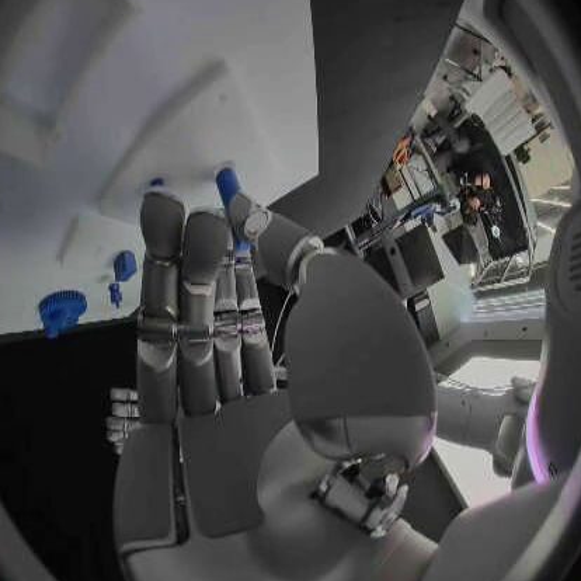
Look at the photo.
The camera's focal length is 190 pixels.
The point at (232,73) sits 0.071 m from the camera.
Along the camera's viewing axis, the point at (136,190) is 0.094 m out.
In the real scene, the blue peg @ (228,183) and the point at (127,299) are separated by 0.240 m, point to point.
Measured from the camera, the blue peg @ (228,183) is 0.119 m away.
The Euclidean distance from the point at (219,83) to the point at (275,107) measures 0.045 m.
